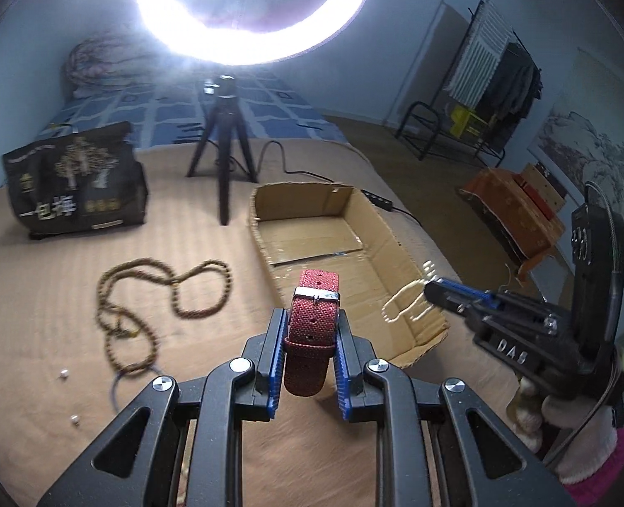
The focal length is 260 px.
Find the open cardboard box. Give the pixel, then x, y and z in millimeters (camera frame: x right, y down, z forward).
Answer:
(389, 237), at (106, -21, 338)

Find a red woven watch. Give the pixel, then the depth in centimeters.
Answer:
[312, 317], 10.2 centimeters

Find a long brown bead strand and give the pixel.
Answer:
[134,317]

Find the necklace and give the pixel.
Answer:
[403, 301]

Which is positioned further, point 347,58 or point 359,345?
point 347,58

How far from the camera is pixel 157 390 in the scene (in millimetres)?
61

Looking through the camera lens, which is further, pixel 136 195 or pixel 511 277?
pixel 511 277

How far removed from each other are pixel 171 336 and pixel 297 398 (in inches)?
5.69

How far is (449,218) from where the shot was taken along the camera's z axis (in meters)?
1.247

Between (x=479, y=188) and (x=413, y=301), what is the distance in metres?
1.495

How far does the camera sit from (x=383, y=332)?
295 mm

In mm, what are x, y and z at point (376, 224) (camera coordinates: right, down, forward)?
(92, -42, 356)

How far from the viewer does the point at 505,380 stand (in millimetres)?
303

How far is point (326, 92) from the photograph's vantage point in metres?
1.551

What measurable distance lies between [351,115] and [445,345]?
1917 millimetres

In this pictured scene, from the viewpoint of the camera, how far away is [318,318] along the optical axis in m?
0.102

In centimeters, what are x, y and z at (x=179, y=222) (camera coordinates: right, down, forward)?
(-18.6, -4.4, 32.4)

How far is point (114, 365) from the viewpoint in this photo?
0.183 meters

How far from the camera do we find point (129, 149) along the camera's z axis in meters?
0.228

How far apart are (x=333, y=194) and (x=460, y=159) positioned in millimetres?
2337

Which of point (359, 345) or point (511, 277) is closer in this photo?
point (359, 345)

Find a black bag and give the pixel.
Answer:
(74,189)
